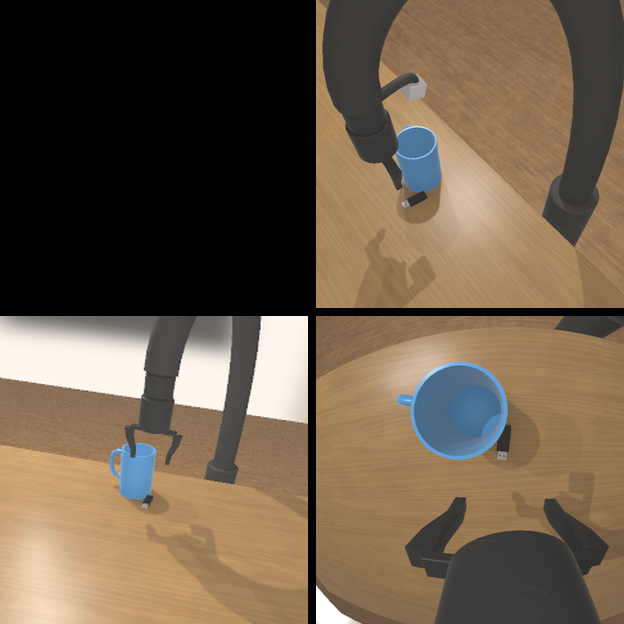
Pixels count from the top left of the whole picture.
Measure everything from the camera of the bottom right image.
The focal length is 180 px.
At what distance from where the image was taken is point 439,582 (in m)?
0.358

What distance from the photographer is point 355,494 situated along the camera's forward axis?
311 mm

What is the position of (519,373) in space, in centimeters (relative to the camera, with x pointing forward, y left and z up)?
(20.6, -6.2, 12.7)

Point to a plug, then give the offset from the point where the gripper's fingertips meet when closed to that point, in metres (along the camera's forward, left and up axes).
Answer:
(503, 442), offset (0.096, -0.017, 0.062)

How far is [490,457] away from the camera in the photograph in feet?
0.815

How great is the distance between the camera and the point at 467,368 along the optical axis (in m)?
0.127

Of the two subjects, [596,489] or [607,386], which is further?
[596,489]

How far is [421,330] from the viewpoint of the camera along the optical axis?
876mm

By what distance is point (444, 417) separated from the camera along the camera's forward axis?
21.7cm

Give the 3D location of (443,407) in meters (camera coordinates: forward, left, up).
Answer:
(0.211, 0.033, 0.077)

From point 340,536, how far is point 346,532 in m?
0.045

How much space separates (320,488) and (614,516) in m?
0.635

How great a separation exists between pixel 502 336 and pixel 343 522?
0.485 meters

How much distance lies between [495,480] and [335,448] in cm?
30.8

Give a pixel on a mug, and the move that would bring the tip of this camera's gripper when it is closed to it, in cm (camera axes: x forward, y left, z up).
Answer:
(458, 410), offset (9.5, 4.4, 10.6)

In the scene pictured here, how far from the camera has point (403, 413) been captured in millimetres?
247

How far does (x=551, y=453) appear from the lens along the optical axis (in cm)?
23.3
